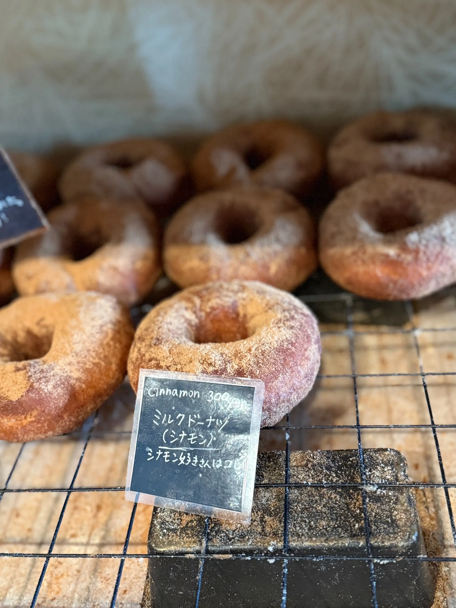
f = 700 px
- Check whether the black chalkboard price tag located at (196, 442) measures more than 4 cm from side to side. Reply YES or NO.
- YES
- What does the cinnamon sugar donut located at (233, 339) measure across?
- 9.3 cm
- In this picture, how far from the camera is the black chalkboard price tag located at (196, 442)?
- 30.5 cm
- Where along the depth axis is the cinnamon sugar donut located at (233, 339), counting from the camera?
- 38.1 cm
